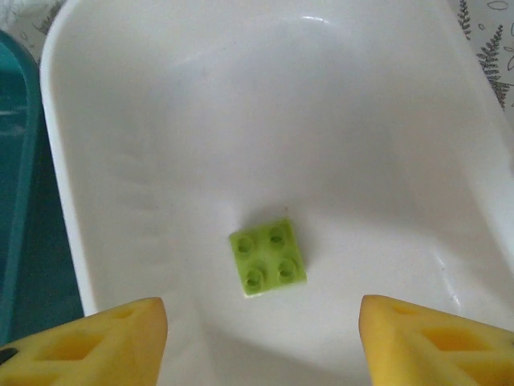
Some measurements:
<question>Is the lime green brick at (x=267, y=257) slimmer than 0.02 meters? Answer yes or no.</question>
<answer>No.</answer>
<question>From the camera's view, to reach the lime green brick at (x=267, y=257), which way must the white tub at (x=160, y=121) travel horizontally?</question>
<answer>right</answer>
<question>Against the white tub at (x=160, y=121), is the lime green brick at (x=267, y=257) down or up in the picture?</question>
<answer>down</answer>
